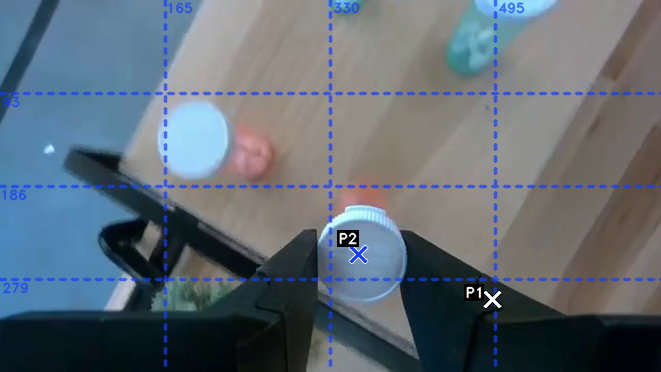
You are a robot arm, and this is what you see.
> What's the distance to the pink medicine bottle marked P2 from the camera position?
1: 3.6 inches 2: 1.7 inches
1
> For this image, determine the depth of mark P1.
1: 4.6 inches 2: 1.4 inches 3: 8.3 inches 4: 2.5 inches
4
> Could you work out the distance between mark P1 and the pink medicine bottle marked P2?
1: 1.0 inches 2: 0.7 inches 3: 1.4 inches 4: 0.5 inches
3
